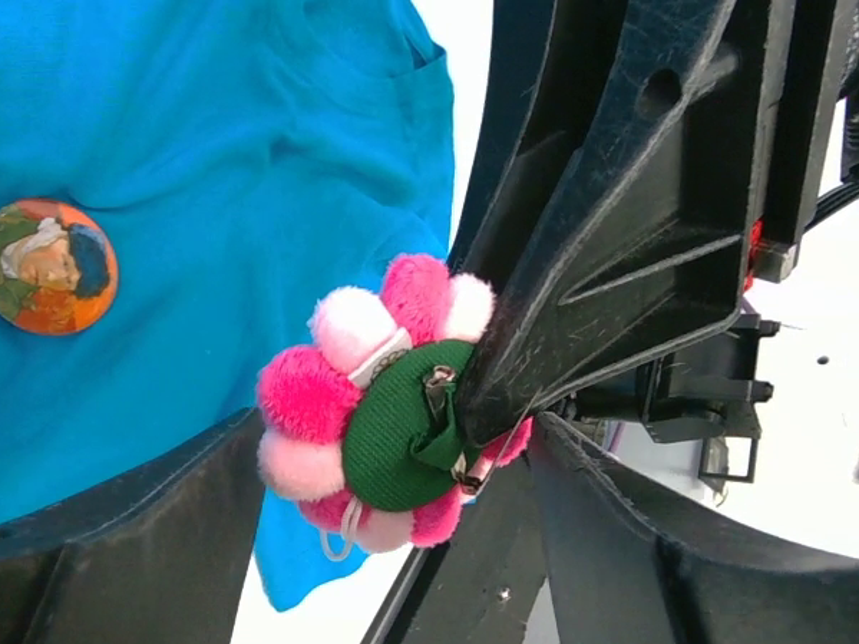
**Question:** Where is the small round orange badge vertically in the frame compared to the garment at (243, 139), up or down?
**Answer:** Down.

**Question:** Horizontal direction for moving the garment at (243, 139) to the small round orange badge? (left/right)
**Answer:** Left.

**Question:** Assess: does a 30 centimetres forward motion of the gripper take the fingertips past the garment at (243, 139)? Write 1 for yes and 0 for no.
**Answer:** 1

